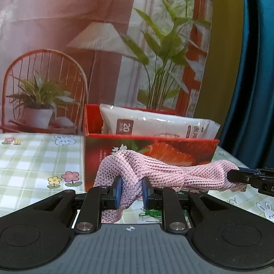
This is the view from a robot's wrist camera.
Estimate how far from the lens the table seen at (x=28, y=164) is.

Looks like 320 millimetres.

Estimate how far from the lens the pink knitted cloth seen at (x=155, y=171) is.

Looks like 155 millimetres.

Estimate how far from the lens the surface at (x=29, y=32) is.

Looks like 422 millimetres.

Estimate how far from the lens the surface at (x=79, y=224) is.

Looks like 58 millimetres.

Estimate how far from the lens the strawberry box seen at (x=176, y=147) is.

Looks like 308 millimetres.

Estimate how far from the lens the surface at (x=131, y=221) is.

Looks like 247 millimetres.

